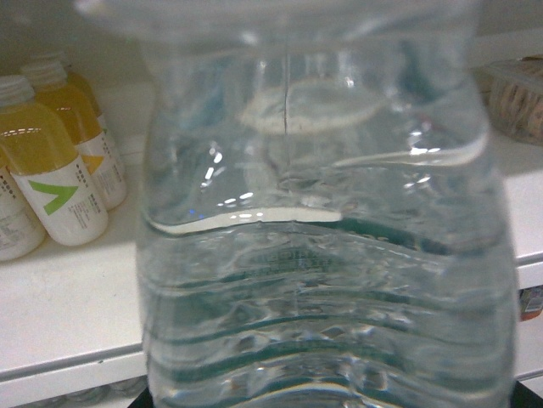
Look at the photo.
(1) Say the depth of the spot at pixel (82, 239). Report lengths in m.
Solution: about 0.386 m
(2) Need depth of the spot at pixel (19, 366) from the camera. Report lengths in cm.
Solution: about 27.9 cm
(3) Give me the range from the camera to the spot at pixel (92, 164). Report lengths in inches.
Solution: about 15.9 in
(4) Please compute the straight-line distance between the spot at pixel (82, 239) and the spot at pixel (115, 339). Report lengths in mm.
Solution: about 150 mm
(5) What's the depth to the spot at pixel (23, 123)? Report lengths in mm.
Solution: about 317 mm
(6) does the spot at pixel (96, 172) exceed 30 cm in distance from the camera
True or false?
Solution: true
